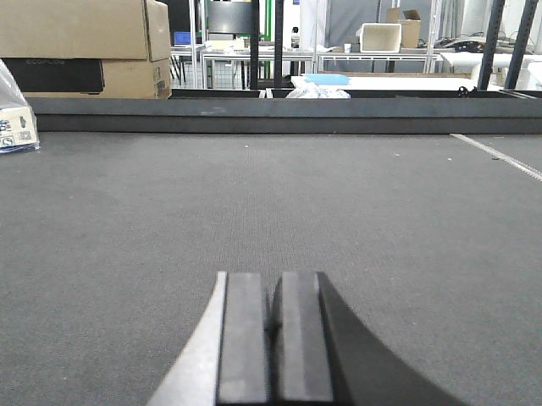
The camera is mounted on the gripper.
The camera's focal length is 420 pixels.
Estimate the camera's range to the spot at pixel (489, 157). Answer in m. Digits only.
0.800
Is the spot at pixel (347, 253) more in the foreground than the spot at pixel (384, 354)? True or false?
false
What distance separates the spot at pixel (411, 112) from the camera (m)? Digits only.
0.954
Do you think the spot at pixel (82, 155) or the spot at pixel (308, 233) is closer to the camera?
spot at pixel (308, 233)
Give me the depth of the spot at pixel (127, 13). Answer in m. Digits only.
0.900
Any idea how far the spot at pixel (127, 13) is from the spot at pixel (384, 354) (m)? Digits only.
0.969
